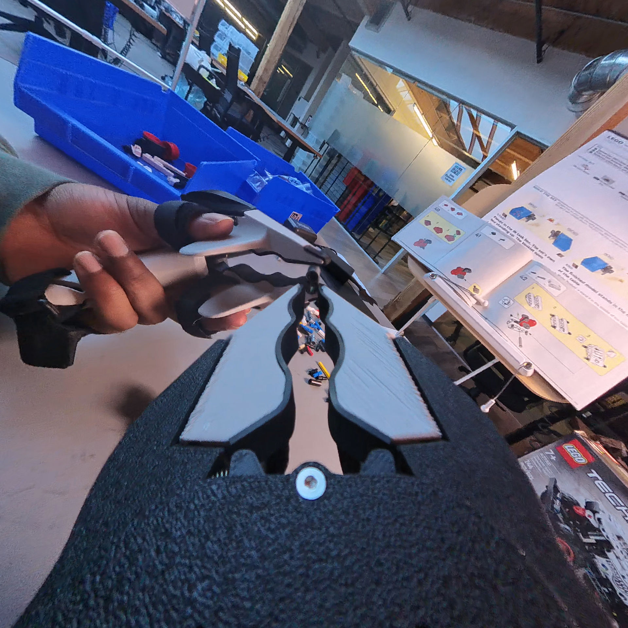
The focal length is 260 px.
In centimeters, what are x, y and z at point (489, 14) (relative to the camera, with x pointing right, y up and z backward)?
(230.0, 391.3, -344.7)

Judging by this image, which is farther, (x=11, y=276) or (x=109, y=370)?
(x=109, y=370)

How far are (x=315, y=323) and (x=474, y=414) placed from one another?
1.174 feet

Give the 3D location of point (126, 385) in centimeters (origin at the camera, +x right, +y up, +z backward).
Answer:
(-14.2, -5.4, -19.9)

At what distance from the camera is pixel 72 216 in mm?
160

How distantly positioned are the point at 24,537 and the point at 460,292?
0.509m

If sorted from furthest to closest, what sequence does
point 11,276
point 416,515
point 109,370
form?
1. point 109,370
2. point 11,276
3. point 416,515

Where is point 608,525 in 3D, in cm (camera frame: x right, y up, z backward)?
(36.2, -26.0, -32.4)

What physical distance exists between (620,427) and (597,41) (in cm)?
401.2

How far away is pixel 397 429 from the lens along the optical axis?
2.59 inches

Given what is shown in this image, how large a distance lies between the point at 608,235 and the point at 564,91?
419.9 cm

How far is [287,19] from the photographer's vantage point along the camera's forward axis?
13.684 ft

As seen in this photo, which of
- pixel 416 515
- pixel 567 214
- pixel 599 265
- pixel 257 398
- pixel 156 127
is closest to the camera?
pixel 416 515

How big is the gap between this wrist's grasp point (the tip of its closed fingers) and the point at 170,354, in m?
0.164

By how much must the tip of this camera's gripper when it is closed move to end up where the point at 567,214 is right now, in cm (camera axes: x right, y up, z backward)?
(41.8, 14.9, -28.1)

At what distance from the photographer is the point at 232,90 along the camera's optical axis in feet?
9.502

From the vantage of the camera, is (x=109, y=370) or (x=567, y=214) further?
(x=567, y=214)

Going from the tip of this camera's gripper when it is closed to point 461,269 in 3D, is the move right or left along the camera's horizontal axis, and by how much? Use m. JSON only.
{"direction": "right", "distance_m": 0.248}

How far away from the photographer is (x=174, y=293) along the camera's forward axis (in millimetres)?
176

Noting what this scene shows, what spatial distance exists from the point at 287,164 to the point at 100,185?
557mm

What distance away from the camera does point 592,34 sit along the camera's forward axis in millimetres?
2811

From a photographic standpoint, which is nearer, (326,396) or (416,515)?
(416,515)

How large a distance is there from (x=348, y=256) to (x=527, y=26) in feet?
11.222

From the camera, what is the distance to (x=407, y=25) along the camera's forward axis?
13.931 feet

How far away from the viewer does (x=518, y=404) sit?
1871 millimetres

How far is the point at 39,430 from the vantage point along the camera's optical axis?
0.154 metres

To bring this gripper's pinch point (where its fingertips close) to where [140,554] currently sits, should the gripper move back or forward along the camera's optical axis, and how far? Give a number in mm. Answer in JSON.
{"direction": "back", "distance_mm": 110}
